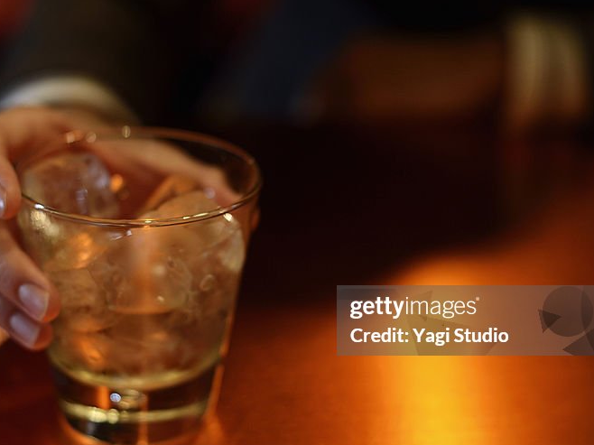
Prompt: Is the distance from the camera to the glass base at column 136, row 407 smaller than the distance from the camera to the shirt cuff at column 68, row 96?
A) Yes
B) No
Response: A) Yes

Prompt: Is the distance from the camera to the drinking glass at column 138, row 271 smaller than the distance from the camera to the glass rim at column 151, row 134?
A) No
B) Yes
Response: B) Yes

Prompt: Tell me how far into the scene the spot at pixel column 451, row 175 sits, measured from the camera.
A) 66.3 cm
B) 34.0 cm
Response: A) 66.3 cm

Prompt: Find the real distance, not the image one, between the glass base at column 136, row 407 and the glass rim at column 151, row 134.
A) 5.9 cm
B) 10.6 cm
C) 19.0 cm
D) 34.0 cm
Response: B) 10.6 cm

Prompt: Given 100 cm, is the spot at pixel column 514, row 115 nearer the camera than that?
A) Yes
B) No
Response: A) Yes

